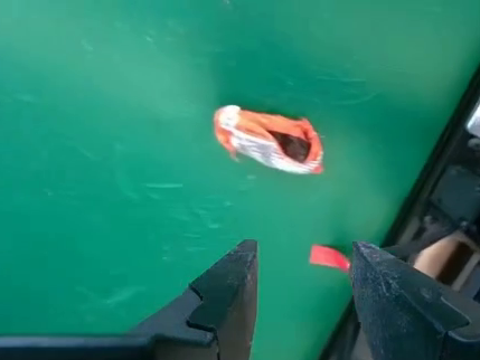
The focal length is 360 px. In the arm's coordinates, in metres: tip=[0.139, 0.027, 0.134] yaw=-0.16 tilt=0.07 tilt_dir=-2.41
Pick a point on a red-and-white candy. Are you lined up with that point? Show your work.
Red-and-white candy: at (266, 136)
Where the gripper would land: (307, 147)
Error right in the image ~ -0.024 m
Error up in the image ~ 0.007 m
Image right, in the arm's axes = (cos(yaw), sin(yaw)) = (cos(-0.16), sin(-0.16)) = (0.987, -0.159)
Image up, in the arm's axes = (-sin(yaw), cos(yaw)) = (0.159, 0.987)
Move = error right * image right + error up * image up = -0.024 * (0.987, -0.159) + 0.007 * (0.159, 0.987) = (-0.023, 0.011) m
Target = tip + move = (0.139, 0.027) + (-0.023, 0.011) = (0.116, 0.038) m
Distance to move = sqrt((-0.023)**2 + 0.011**2) = 0.025 m
Lined up (within 0.02 m)? 0.025 >= 0.02, so no
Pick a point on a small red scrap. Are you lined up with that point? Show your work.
Small red scrap: at (330, 257)
Where the gripper would land: (307, 147)
Error right in the image ~ 0.021 m
Error up in the image ~ -0.090 m
Image right, in the arm's axes = (cos(yaw), sin(yaw)) = (cos(-0.16), sin(-0.16)) = (0.987, -0.159)
Image up, in the arm's axes = (-sin(yaw), cos(yaw)) = (0.159, 0.987)
Move = error right * image right + error up * image up = 0.021 * (0.987, -0.159) + (-0.090) * (0.159, 0.987) = (0.006, -0.092) m
Target = tip + move = (0.139, 0.027) + (0.006, -0.092) = (0.145, -0.065) m
Distance to move = sqrt(0.006**2 + (-0.092)**2) = 0.092 m
Lined up (within 0.02 m)? 0.092 >= 0.02, so no
